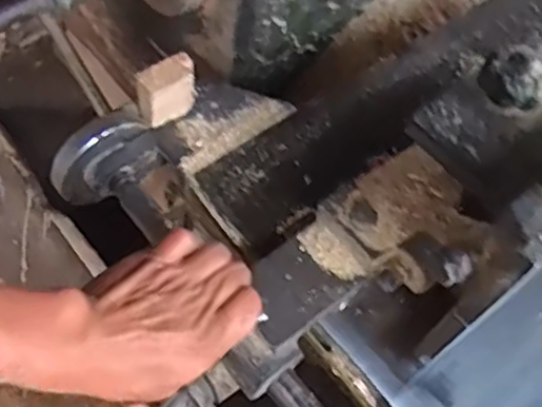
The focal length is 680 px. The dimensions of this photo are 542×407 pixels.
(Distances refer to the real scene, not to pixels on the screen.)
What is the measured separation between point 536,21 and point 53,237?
0.795 m

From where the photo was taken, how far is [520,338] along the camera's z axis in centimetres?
54.1

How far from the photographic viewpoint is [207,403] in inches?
20.95

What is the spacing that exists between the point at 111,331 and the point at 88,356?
2.6 cm

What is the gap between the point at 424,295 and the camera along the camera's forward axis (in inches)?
21.26

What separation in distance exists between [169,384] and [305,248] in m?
0.157

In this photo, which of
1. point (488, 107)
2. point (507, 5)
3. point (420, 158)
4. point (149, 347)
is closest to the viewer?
point (149, 347)

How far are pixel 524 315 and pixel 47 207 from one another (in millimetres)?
819

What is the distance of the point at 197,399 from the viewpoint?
20.70 inches

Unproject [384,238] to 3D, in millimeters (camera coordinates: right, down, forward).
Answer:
(82, 26, 516)

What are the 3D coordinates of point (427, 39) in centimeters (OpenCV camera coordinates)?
(15.3, -16.3, 69.4)

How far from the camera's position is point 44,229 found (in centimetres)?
110.6

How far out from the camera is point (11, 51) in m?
1.101

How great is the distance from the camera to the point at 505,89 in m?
0.470

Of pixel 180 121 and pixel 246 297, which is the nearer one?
pixel 246 297

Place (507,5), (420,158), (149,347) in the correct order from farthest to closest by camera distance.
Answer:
(507,5), (420,158), (149,347)

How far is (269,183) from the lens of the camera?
22.81 inches

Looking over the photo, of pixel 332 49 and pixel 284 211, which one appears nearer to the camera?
pixel 284 211

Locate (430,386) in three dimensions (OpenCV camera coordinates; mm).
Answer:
(114, 132, 513)

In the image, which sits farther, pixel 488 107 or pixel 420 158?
pixel 420 158

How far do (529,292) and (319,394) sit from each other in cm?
46.8

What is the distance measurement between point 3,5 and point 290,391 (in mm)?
400

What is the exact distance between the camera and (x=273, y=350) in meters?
0.502
